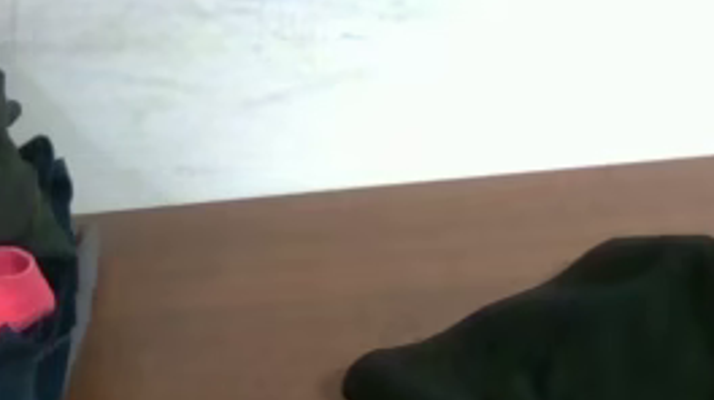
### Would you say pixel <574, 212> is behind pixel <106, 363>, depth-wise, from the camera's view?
Yes

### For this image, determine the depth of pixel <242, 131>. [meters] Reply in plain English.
The depth of pixel <242, 131> is 0.605 m.

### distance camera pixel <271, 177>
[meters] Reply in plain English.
Relative to the camera, pixel <271, 177> sits at a depth of 0.621 m.

